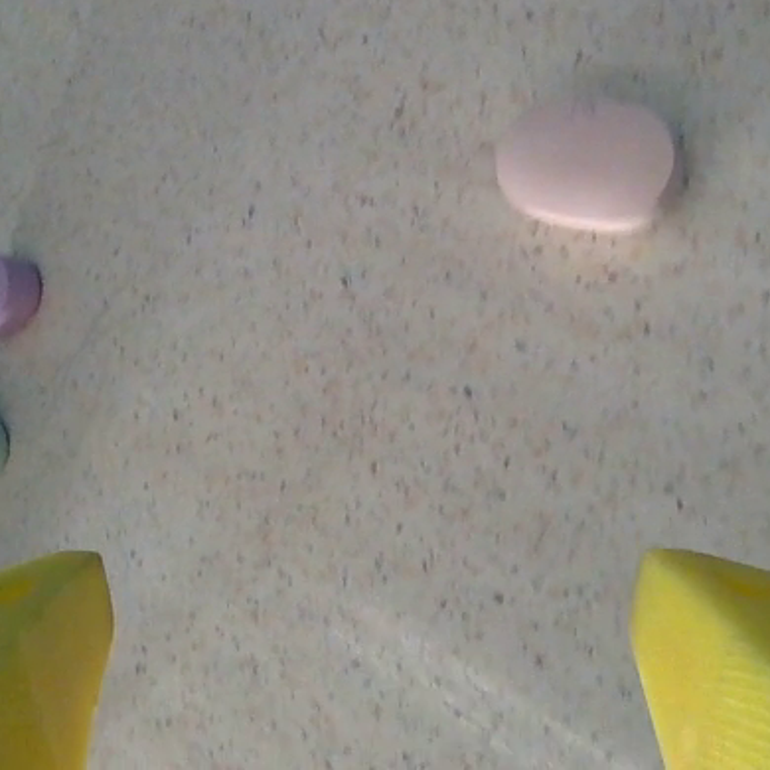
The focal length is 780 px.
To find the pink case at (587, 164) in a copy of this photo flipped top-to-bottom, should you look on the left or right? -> right
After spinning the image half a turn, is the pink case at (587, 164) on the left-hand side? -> yes
